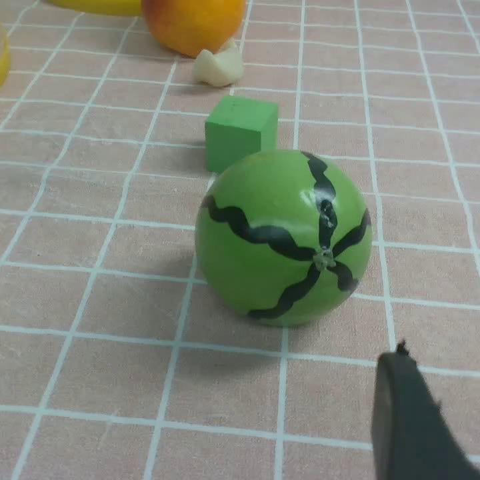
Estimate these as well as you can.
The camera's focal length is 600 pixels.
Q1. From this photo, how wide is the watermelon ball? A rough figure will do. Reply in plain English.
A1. In reality, the watermelon ball is 72 millimeters wide.

